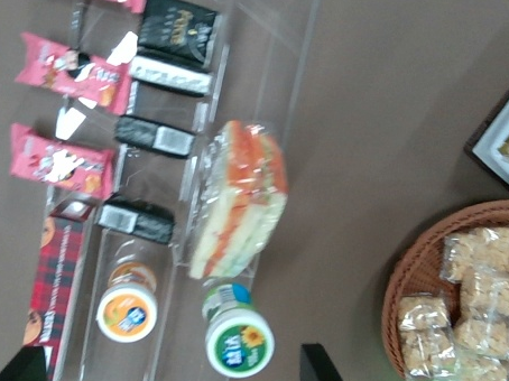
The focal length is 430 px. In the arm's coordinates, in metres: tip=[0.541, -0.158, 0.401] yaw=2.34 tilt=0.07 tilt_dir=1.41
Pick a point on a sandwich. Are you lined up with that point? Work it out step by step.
Sandwich: at (236, 200)
Going straight down, the gripper lands at: (185, 185)
Error right in the image ≈ 0.039 m
Error up in the image ≈ 0.024 m, after correcting for the viewing angle (in raw pixels, the point is below the landing spot)
Image right, in the arm's axes = (cos(yaw), sin(yaw)) = (cos(2.34), sin(2.34)) = (-0.696, 0.718)
Image up, in the arm's axes = (-sin(yaw), cos(yaw)) = (-0.718, -0.696)
Move = error right × image right + error up × image up = 0.039 × (-0.696, 0.718) + 0.024 × (-0.718, -0.696) = (-0.044, 0.011) m
New position = tip + move = (0.541, -0.158) + (-0.044, 0.011) = (0.497, -0.147) m
Length of the move = √((-0.044)² + 0.011²) = 0.045 m
Lined up (within 0.02 m)? 0.045 ≥ 0.02, so no
